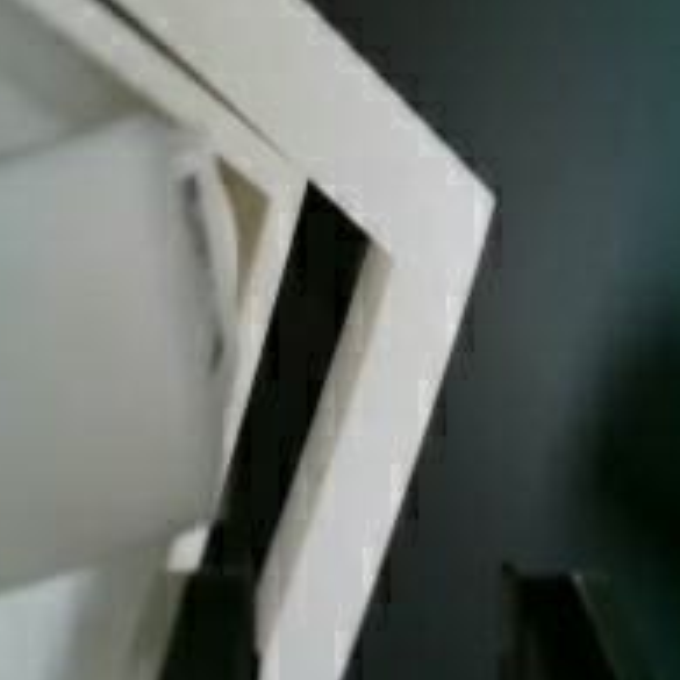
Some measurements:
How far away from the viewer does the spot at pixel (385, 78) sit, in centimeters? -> 15.8 centimeters from the camera.
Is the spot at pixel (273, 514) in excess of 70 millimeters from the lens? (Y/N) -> Y
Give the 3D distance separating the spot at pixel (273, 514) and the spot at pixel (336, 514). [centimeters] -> It comes to 3.0 centimeters.
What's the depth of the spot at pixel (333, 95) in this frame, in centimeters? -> 11.9 centimeters, roughly.
